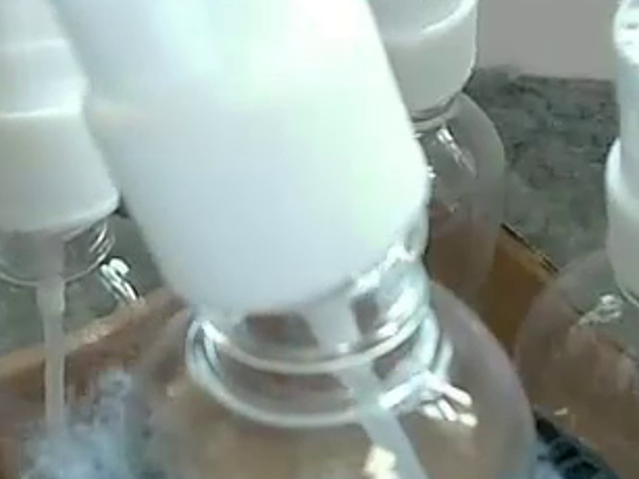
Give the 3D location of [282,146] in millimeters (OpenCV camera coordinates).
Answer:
(-3, -7, 71)

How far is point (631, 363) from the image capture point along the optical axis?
13.5cm

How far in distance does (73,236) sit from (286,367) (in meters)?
0.058

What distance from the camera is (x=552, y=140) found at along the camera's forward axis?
0.323 meters

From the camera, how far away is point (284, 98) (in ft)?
0.229

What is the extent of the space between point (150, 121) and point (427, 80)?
8.3 cm

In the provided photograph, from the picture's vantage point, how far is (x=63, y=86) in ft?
0.421

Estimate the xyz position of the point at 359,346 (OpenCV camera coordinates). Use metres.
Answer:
(0.004, 0.010, 0.088)

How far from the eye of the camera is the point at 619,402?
0.453 feet

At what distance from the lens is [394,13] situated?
0.457 ft

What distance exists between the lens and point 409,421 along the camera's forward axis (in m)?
0.092

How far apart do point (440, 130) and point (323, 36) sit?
8.5 centimetres

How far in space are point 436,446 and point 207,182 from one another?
0.039 meters

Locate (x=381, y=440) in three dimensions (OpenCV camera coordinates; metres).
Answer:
(0.006, 0.020, 0.091)

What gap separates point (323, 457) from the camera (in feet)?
0.298

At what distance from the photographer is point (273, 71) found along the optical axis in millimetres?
69

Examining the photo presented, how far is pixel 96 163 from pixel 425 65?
2.01 inches
